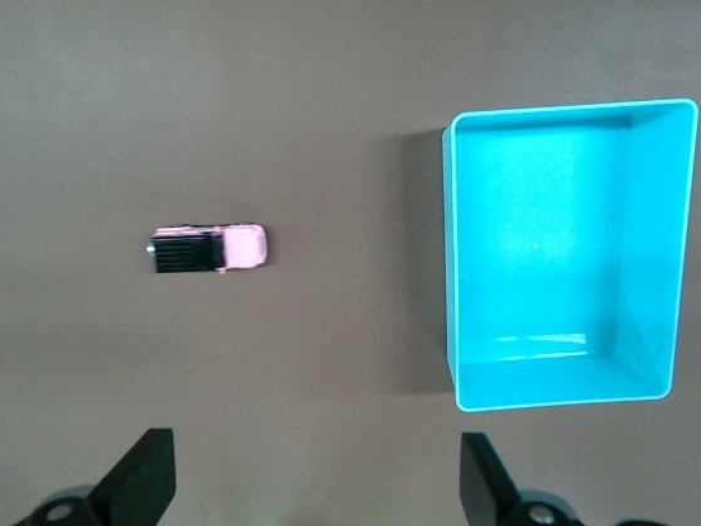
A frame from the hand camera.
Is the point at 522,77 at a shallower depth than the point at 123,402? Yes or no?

Yes.

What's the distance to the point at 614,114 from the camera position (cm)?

It's 52.3 centimeters away.

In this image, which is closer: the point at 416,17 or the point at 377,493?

The point at 416,17, by the look of it.

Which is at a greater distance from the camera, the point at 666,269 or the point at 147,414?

Probably the point at 147,414.

